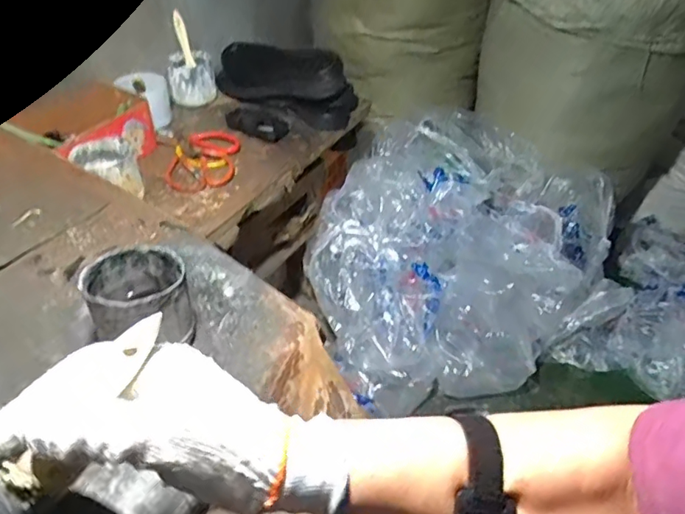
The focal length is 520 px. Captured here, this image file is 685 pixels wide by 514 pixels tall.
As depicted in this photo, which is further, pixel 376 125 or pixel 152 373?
pixel 376 125

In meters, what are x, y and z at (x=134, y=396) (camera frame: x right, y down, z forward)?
(-0.107, 0.072, 0.269)

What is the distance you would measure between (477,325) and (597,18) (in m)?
0.720

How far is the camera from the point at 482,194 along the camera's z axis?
3.917 ft

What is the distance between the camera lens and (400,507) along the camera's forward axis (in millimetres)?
290

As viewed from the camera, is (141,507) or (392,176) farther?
(392,176)

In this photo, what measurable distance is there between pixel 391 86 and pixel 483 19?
0.957ft

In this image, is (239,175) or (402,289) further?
(402,289)

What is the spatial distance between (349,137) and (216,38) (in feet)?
1.246

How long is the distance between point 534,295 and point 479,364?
19.2 cm

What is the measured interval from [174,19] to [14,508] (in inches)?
39.99

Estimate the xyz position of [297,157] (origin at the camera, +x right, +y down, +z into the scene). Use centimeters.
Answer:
(-8.2, -17.9, 94.6)

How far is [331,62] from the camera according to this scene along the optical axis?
103.3 centimetres

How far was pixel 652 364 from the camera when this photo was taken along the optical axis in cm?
121.9

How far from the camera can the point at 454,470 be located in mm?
296

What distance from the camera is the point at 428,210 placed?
3.607 feet

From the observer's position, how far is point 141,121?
875 mm

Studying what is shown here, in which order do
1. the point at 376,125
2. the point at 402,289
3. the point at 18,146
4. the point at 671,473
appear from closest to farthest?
the point at 671,473, the point at 18,146, the point at 402,289, the point at 376,125

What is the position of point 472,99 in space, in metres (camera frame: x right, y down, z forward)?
(0.386, -0.467, 1.550)

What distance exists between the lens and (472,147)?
1.298 metres

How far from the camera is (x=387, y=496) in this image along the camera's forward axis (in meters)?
0.289

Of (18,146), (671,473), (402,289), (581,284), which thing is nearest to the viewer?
(671,473)

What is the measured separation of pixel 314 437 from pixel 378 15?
1142 millimetres
